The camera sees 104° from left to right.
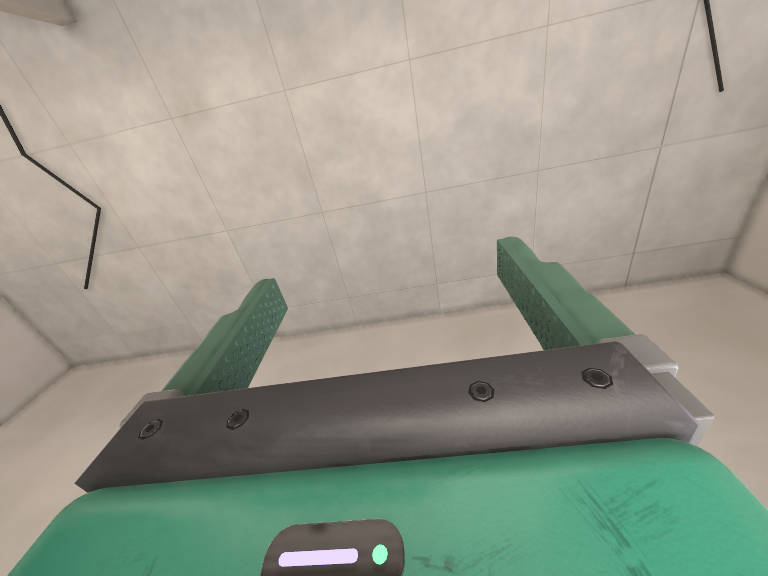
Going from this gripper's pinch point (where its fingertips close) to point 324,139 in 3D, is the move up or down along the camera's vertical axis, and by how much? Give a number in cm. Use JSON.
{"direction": "up", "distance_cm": 56.4}

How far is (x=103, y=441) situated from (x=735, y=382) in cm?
236.5

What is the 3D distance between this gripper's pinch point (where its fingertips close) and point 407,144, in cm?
114.2

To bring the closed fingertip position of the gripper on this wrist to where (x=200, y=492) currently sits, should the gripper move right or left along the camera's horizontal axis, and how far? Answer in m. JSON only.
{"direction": "left", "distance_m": 0.031}

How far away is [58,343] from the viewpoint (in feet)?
5.674

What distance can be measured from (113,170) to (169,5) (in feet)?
2.142

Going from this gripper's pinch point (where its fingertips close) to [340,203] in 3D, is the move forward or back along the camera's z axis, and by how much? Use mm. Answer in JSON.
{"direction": "forward", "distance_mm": 1123}

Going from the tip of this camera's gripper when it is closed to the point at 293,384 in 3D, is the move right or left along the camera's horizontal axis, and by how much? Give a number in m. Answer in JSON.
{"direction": "left", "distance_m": 0.021}

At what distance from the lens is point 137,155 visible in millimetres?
1191

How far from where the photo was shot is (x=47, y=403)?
1.565 metres

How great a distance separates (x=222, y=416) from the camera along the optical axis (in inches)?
2.55

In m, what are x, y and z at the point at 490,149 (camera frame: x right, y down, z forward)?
(0.411, -0.535, 1.155)

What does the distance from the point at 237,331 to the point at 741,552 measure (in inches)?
5.07

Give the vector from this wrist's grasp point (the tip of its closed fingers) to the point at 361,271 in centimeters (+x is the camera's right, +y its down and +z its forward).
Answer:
(-10.9, -7.4, 129.2)

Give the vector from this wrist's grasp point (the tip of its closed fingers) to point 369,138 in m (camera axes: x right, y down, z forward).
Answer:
(-0.056, -0.565, 0.991)

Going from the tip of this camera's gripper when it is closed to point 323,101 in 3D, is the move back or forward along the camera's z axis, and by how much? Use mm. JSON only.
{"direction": "forward", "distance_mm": 931}

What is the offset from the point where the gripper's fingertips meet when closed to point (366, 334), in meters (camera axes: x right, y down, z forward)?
(-0.090, 0.244, 1.380)

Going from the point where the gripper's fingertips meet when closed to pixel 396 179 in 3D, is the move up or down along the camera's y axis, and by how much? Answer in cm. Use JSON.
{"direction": "up", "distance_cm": 43.6}

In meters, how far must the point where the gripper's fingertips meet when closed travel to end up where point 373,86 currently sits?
1.148

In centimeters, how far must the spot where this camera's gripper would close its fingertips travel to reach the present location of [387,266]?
127.9
